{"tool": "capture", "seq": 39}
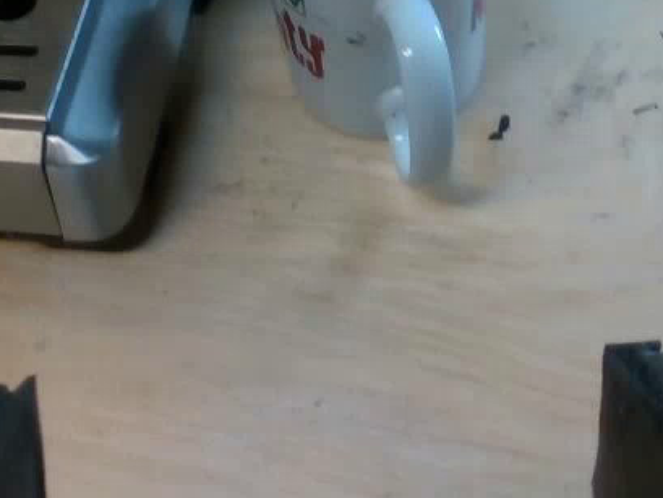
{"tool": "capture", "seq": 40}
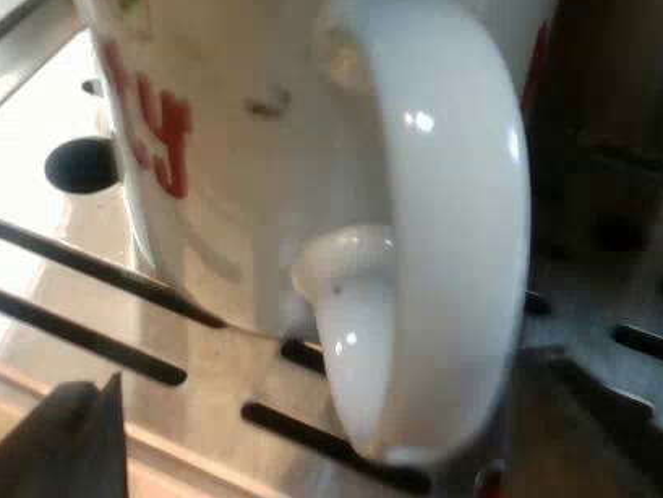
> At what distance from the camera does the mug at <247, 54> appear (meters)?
~0.143m
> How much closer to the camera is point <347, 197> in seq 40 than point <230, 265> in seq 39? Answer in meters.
0.213m
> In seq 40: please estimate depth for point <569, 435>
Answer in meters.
~0.110m
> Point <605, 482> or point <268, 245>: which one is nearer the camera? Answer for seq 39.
point <605, 482>
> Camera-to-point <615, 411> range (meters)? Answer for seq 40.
~0.108m
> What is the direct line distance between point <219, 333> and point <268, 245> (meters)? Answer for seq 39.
~0.040m
